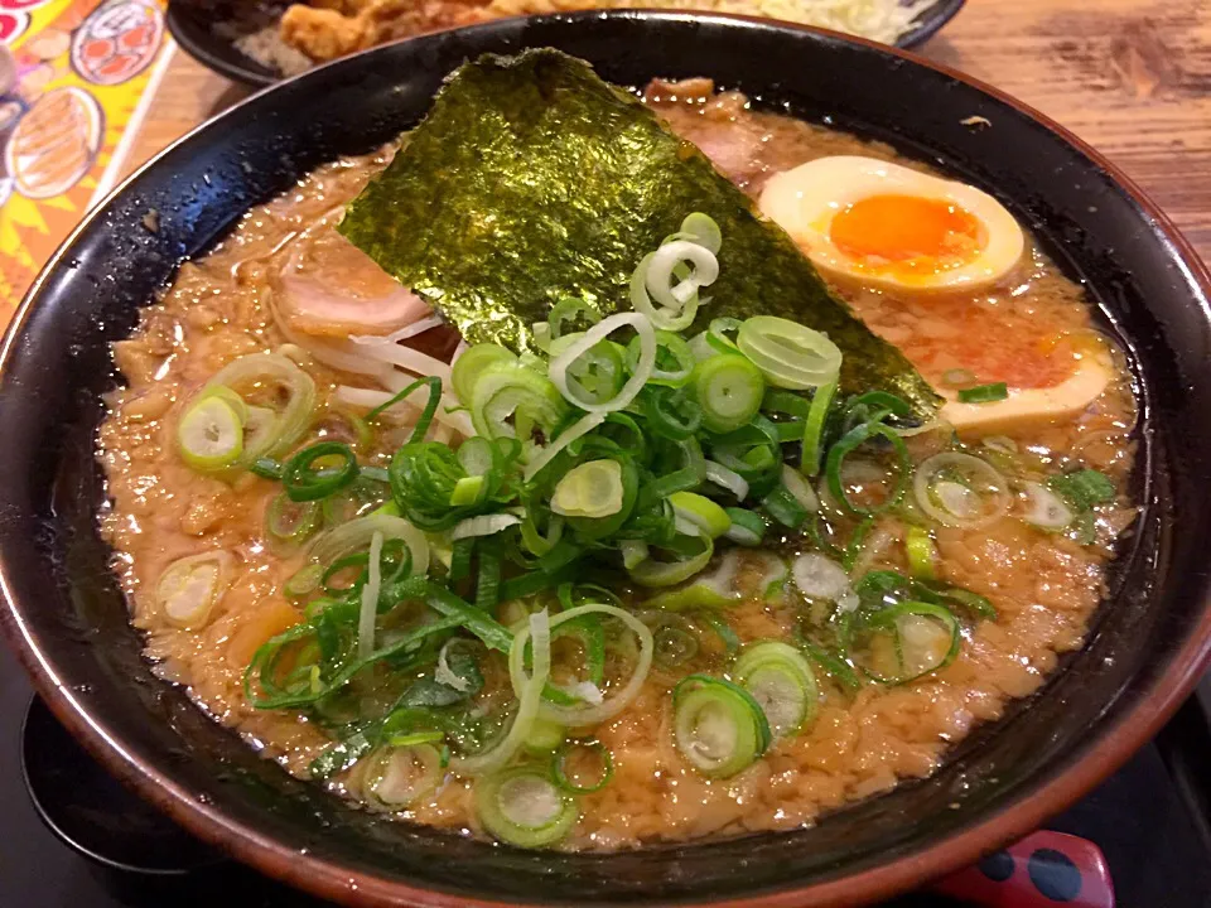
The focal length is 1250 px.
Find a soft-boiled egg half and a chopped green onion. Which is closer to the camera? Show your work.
Soft-boiled egg half: at (892, 223), depth: about 25.4 cm
Chopped green onion: at (614, 694), depth: about 19.3 cm
Compare the depths: 19.3 < 25.4
Answer: chopped green onion
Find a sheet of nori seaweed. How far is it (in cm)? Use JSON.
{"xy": [582, 216], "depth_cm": 23.3}
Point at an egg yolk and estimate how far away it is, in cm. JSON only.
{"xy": [907, 235], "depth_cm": 25.2}
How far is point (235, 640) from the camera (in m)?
0.201
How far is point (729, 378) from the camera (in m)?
0.201
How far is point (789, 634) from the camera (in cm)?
20.0
